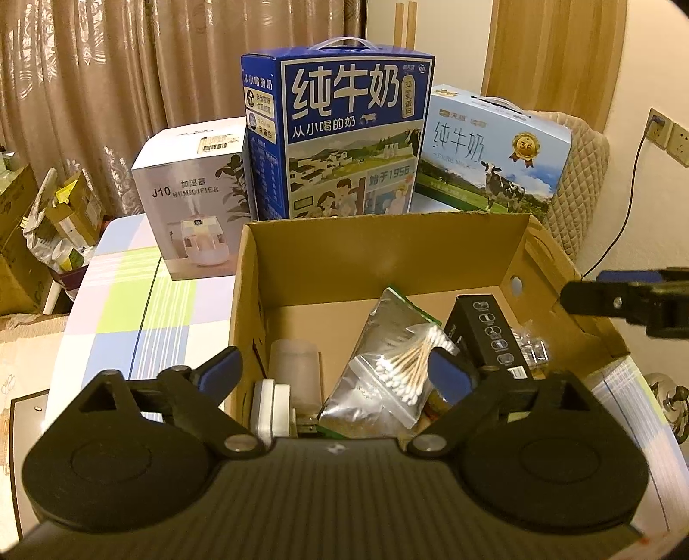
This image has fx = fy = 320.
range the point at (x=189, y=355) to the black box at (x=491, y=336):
321 mm
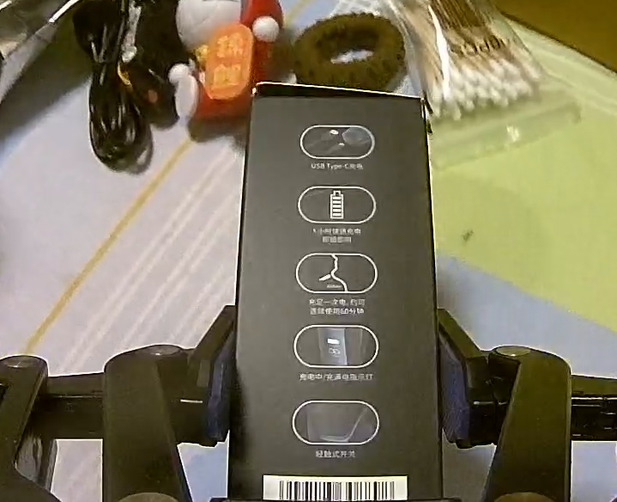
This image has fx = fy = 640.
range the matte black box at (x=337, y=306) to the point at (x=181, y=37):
176 mm
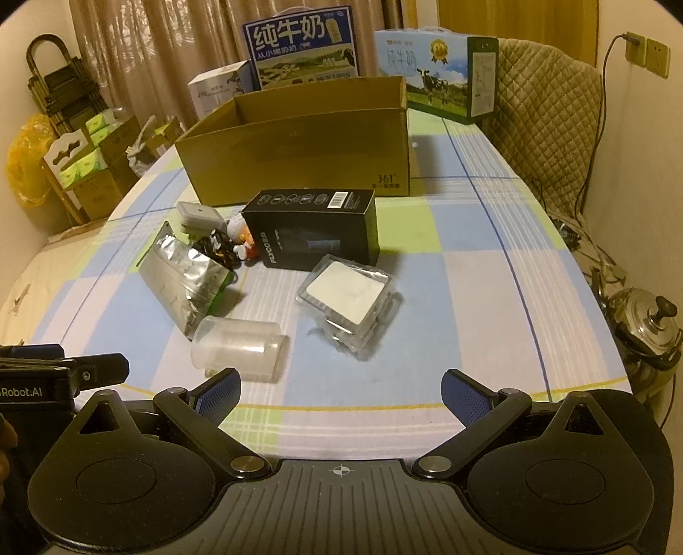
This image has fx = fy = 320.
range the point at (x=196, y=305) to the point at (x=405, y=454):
239 mm
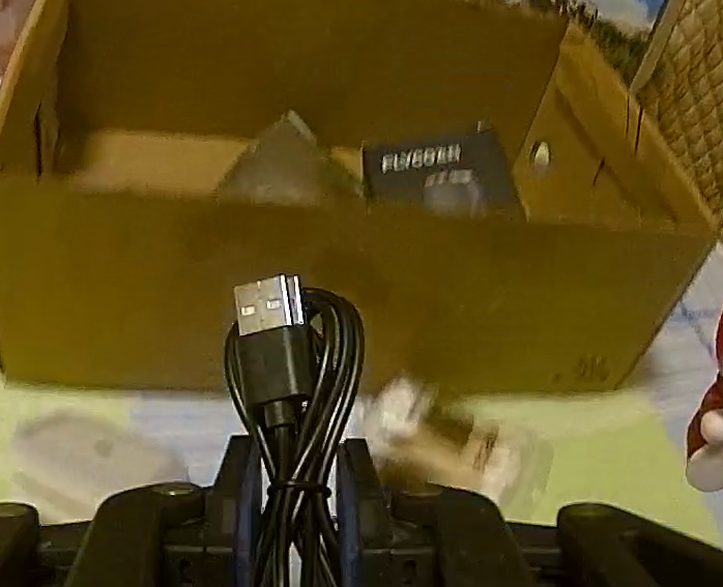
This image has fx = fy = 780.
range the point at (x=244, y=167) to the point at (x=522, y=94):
209 mm
